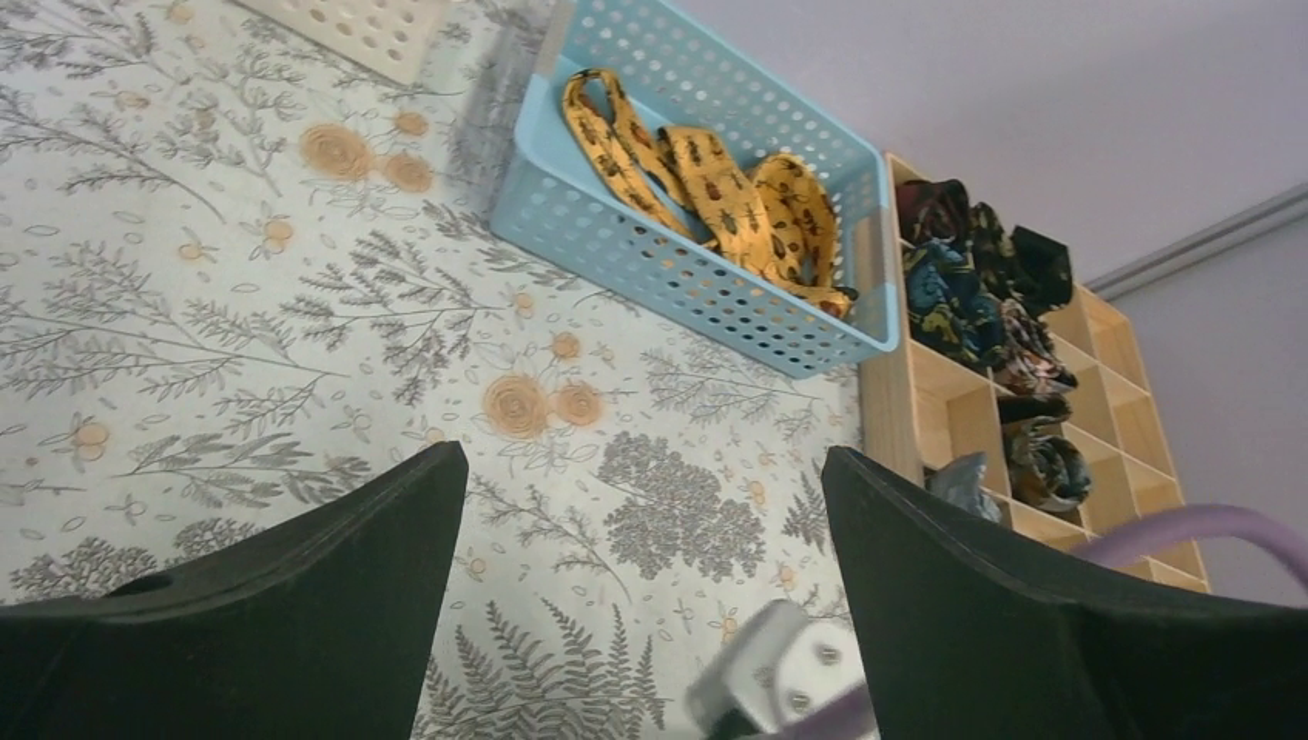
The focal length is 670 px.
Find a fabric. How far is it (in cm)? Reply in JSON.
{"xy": [765, 211], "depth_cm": 52.0}
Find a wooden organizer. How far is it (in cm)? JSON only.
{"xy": [1097, 347], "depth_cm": 78.6}
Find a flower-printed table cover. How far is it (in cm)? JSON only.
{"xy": [279, 322], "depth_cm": 33.3}
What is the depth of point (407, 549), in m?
0.115
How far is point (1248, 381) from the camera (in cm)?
74.4
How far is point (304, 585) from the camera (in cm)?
8.1
